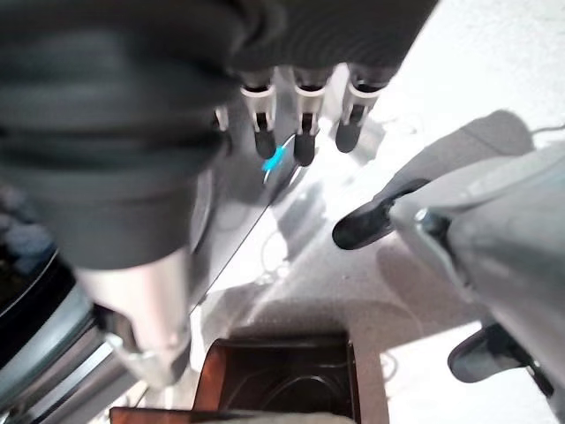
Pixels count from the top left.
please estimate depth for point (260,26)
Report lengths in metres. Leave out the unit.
0.06
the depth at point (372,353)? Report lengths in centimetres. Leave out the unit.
58
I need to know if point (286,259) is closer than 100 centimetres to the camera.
yes
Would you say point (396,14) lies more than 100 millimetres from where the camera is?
no
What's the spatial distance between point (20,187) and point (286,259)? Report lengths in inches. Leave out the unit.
22
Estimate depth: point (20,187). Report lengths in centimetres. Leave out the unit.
6
